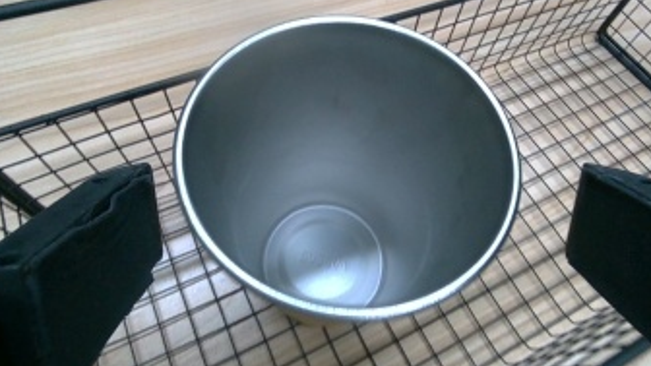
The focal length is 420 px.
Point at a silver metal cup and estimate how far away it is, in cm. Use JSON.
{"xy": [347, 175], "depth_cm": 18.6}
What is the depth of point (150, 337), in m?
0.180
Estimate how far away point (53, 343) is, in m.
0.056
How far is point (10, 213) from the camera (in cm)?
20.4
